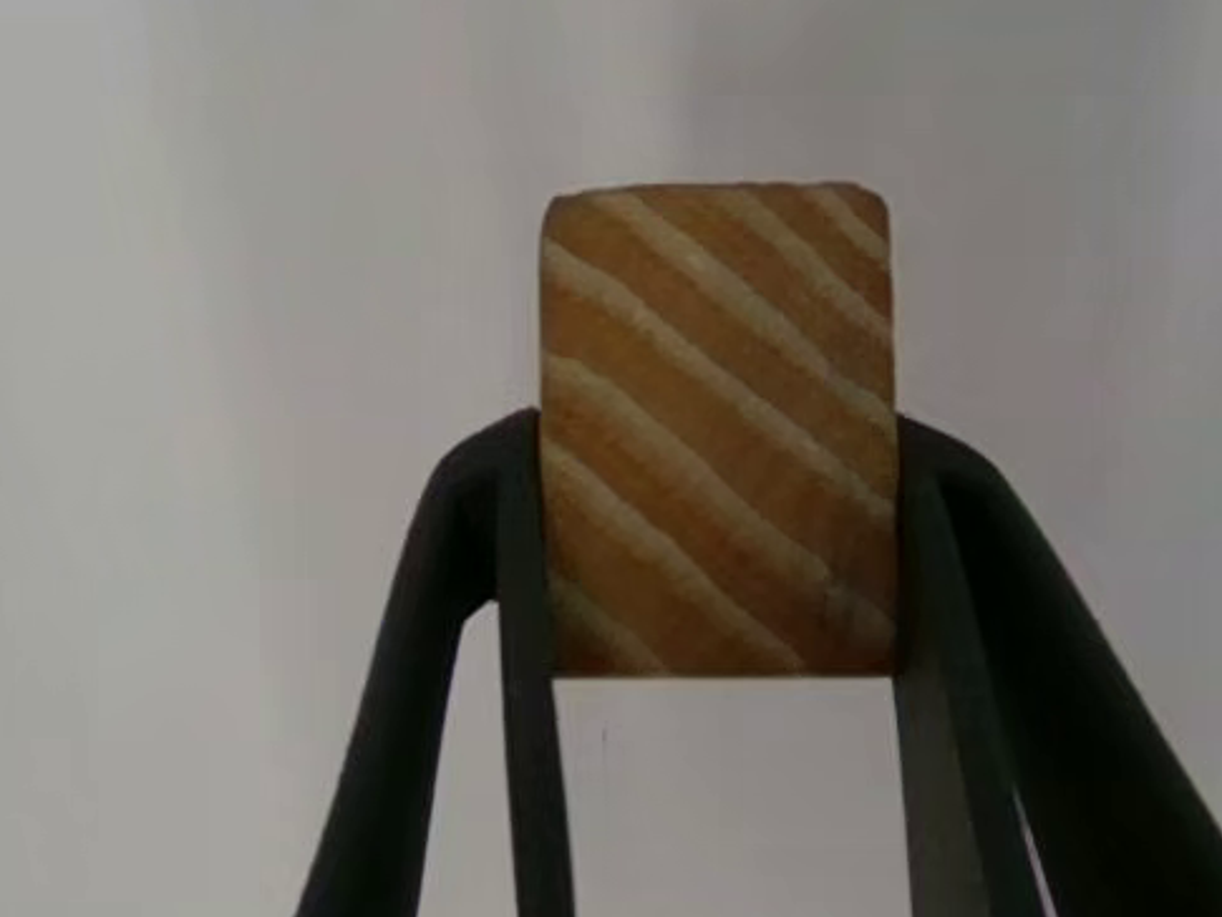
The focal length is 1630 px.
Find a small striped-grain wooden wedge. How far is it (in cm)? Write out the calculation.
Pixel: (721, 434)
Opposite edges: (719, 185), (719, 676)
Size in pixels = 676 - 185 = 491 px
True size ≈ 3.5 cm
Distance = focal length * true size / size in pixels = 1630 * 3.5 / 491 = 11.6 cm
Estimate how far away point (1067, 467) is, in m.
0.234
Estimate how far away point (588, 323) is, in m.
0.116
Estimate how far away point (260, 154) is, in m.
0.212
